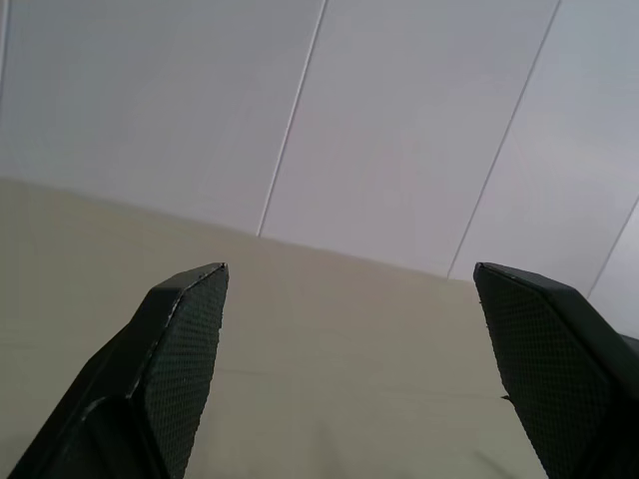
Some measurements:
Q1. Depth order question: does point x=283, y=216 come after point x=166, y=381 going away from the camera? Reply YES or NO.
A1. YES

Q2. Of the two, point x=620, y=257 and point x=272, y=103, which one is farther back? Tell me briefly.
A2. Point x=620, y=257.

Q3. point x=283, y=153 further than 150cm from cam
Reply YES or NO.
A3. NO

